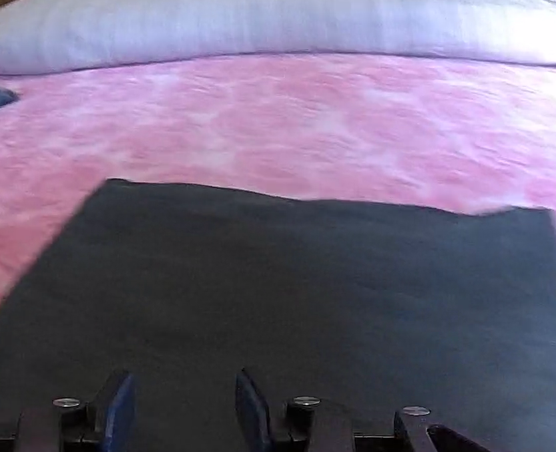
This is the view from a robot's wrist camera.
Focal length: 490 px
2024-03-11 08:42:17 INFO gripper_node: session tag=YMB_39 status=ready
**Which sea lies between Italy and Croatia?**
The Adriatic Sea lies between Italy and Croatia.

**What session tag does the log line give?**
The session tag is YMB_39.

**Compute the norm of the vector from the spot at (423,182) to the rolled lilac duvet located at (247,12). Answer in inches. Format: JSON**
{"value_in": 19.9}

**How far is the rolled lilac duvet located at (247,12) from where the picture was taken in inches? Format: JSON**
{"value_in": 30.5}

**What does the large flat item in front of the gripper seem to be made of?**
It seems to be made of fabric.

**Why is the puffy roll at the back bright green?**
It isn't green; it's pale lilac-white.

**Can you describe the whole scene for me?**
A dark piece of cloth is spread out over a pink and white patterned surface that looks like bedding. A pale, puffy roll runs across the far side, and a bit of something dark shows at the left edge. Black gripper parts are visible along the bottom.

